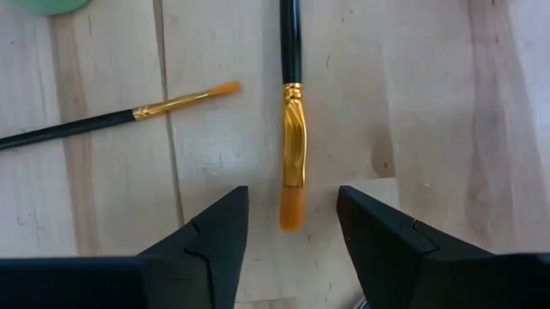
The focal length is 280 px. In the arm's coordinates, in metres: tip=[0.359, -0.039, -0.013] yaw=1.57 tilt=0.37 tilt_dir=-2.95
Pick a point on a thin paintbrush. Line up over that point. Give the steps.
Thin paintbrush: at (142, 112)
Where the gripper would land: (300, 199)
Error right in the image: about -0.060 m
Error up in the image: about 0.033 m
Image right, in the arm's axes = (cos(yaw), sin(yaw)) = (cos(1.57), sin(1.57)) = (0.001, 1.000)
Image up, in the arm's axes = (-sin(yaw), cos(yaw)) = (-1.000, 0.001)
Move = error right * image right + error up * image up = -0.060 * (0.001, 1.000) + 0.033 * (-1.000, 0.001) = (-0.033, -0.060) m
Target = tip + move = (0.359, -0.039) + (-0.033, -0.060) = (0.326, -0.099) m
Distance to move = sqrt((-0.033)^2 + (-0.060)^2) = 0.068 m
Lined up to begin with (within 0.02 m)? 0.068 >= 0.02, so no
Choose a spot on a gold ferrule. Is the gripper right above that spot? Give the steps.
Gold ferrule: at (295, 133)
Where the gripper would land: (300, 199)
Error right in the image: about -0.002 m
Error up in the image: about 0.025 m
Image right, in the arm's axes = (cos(yaw), sin(yaw)) = (cos(1.57), sin(1.57)) = (0.001, 1.000)
Image up, in the arm's axes = (-sin(yaw), cos(yaw)) = (-1.000, 0.001)
Move = error right * image right + error up * image up = -0.002 * (0.001, 1.000) + 0.025 * (-1.000, 0.001) = (-0.025, -0.002) m
Target = tip + move = (0.359, -0.039) + (-0.025, -0.002) = (0.334, -0.041) m
Distance to move = sqrt((-0.025)^2 + (-0.002)^2) = 0.025 m
Lined up (within 0.02 m)? 0.025 >= 0.02, so no
